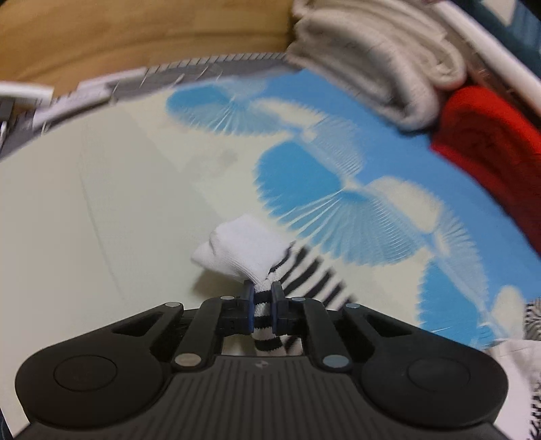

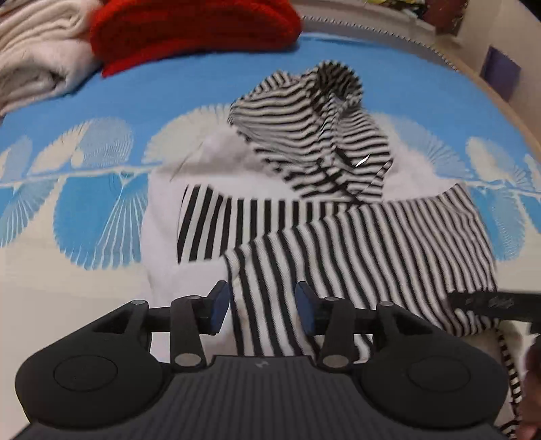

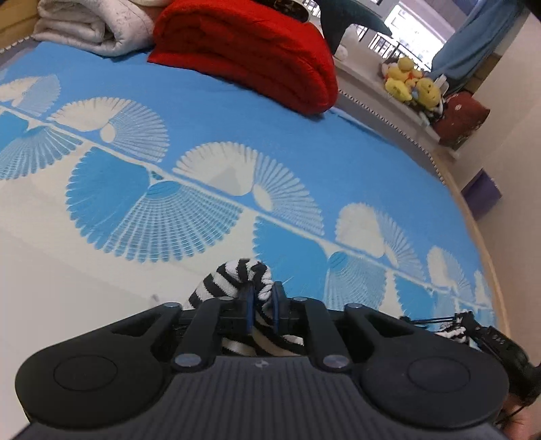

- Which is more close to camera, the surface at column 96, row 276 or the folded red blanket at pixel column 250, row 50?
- Comparing how far the surface at column 96, row 276 and the folded red blanket at pixel column 250, row 50 are from the camera, the nearer is the surface at column 96, row 276.
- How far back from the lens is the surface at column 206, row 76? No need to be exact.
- The surface at column 206, row 76 is at a depth of 0.60 m.
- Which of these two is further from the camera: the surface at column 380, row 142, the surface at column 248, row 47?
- Of the surface at column 380, row 142 and the surface at column 248, row 47, the camera is farther from the surface at column 380, row 142.
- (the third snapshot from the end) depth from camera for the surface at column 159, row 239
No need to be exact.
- Judging by eye, the surface at column 159, row 239 is 0.27 m from the camera.
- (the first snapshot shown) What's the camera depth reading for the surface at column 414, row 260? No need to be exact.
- The z-distance from the camera to the surface at column 414, row 260 is 0.31 m.
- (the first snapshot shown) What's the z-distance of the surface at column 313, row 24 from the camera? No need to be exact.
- The distance between the lens and the surface at column 313, row 24 is 0.60 m.
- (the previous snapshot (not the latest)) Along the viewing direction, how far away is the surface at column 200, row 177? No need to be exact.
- Along the camera's viewing axis, the surface at column 200, row 177 is 0.31 m out.
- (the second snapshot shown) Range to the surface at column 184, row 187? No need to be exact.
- The estimated depth of the surface at column 184, row 187 from the camera is 0.29 m.
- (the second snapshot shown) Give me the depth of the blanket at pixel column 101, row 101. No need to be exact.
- The depth of the blanket at pixel column 101, row 101 is 0.45 m.
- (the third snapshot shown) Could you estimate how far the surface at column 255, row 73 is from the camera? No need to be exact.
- The z-distance from the camera to the surface at column 255, row 73 is 0.61 m.
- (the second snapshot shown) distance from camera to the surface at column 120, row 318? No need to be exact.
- The surface at column 120, row 318 is at a depth of 0.08 m.
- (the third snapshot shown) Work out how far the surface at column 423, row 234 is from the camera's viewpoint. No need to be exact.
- The distance between the lens and the surface at column 423, row 234 is 0.60 m.
